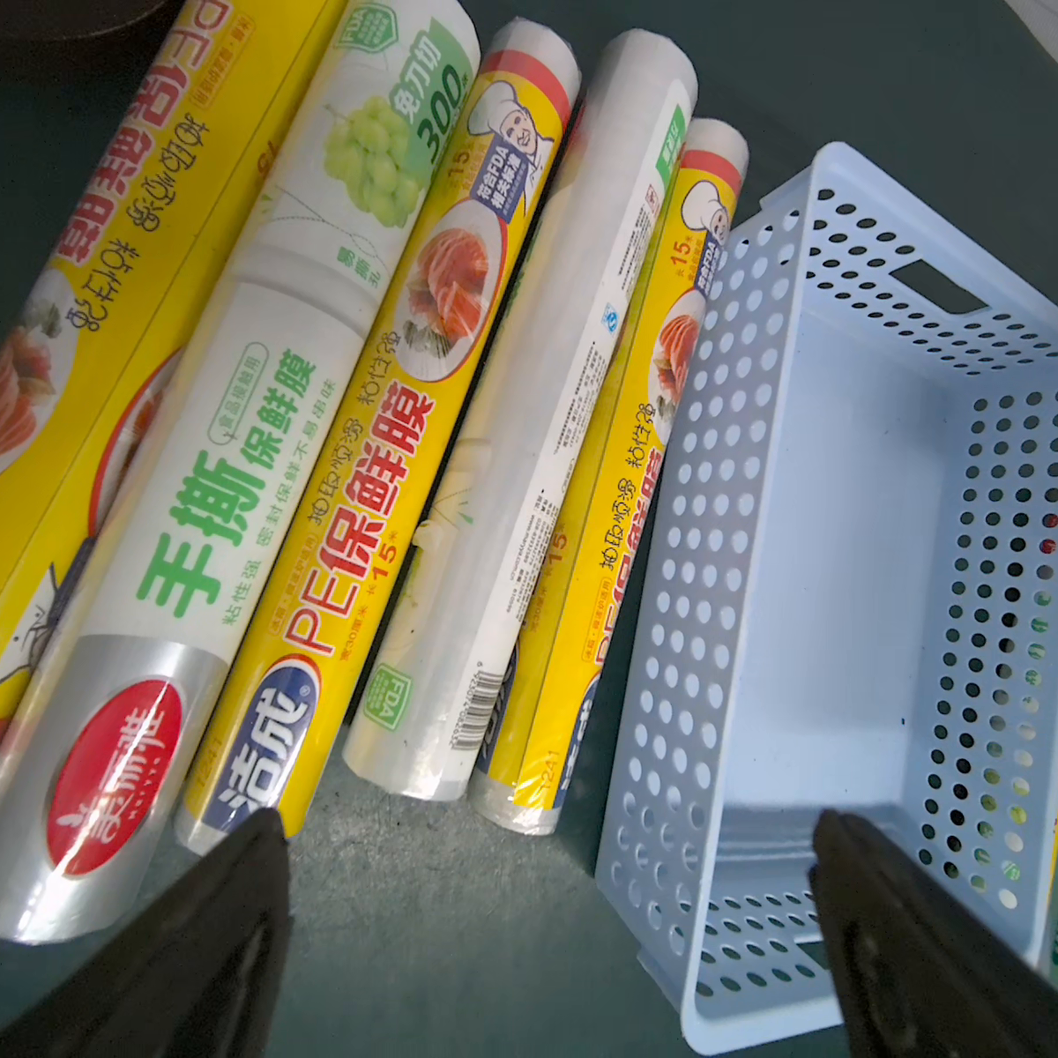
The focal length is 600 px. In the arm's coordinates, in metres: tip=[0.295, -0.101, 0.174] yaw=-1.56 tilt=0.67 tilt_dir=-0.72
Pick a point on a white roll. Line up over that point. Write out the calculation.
White roll: at (483, 538)
Going straight down, the gripper lands at: (385, 669)
Gap right in the picture ≈ 0.033 m
Gap up in the picture ≈ 0.044 m
Picture right, in the arm's axes = (cos(yaw), sin(yaw)) = (cos(-1.56), sin(-1.56)) = (0.011, -1.000)
Picture up, in the arm's axes = (-sin(yaw), cos(yaw)) = (1.000, 0.011)
Move = gap right · picture right + gap up · picture up = 0.033 · (0.011, -1.000) + 0.044 · (1.000, 0.011) = (0.044, -0.033) m
Target = tip + move = (0.295, -0.101) + (0.044, -0.033) = (0.339, -0.134) m
Distance to move = √(0.044² + (-0.033)²) = 0.055 m
Lined up before moving (within 0.02 m)? 0.055 ≥ 0.02, so no
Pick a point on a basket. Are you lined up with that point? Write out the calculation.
Basket: at (853, 659)
Going straight down, the gripper lands at: (385, 669)
Gap right in the picture ≈ 0.294 m
Gap up in the picture ≈ -0.033 m
Picture right, in the arm's axes = (cos(yaw), sin(yaw)) = (cos(-1.56), sin(-1.56)) = (0.011, -1.000)
Picture up, in the arm's axes = (-sin(yaw), cos(yaw)) = (1.000, 0.011)
Move = gap right · picture right + gap up · picture up = 0.294 · (0.011, -1.000) + (-0.033) · (1.000, 0.011) = (-0.030, -0.294) m
Target = tip + move = (0.295, -0.101) + (-0.030, -0.294) = (0.265, -0.395) m
Distance to move = √((-0.030)² + (-0.294)²) = 0.296 m
Lined up (within 0.02 m)? 0.296 ≥ 0.02, so no
